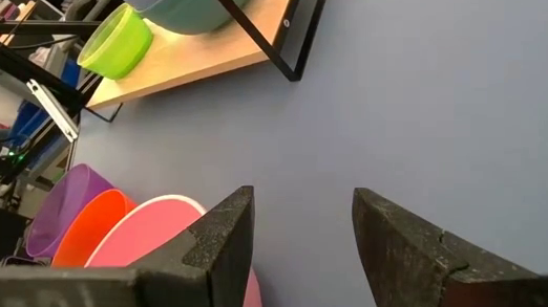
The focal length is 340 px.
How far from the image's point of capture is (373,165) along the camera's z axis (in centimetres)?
22.6

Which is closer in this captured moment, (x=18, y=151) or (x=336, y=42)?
(x=336, y=42)

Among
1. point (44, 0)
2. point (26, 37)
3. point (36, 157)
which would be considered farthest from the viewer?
point (44, 0)

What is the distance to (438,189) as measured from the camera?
0.19 m

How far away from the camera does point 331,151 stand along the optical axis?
0.832 ft

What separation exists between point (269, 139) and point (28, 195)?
405.7 cm

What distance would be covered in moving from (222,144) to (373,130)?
0.16 m

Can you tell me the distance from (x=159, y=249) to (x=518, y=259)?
0.543 feet

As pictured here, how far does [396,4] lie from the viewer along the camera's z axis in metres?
0.29

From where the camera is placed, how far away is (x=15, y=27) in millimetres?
597

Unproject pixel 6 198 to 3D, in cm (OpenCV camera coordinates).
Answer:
(-277.3, 46.8, 346.2)

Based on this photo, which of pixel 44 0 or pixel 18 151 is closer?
pixel 18 151

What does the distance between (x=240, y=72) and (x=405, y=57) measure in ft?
0.64

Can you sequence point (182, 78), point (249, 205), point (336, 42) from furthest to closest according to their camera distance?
point (182, 78)
point (336, 42)
point (249, 205)

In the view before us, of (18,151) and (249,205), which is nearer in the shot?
(249,205)

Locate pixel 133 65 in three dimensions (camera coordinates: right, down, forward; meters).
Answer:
(-0.203, -0.128, 0.484)

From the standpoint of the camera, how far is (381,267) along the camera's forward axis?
85 mm

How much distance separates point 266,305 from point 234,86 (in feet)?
0.79

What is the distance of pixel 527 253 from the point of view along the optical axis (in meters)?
0.15

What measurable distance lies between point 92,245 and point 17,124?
2677 millimetres

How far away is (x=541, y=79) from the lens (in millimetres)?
186

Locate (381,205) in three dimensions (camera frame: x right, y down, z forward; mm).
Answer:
(28, 14, 88)

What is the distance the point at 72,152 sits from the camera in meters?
0.63
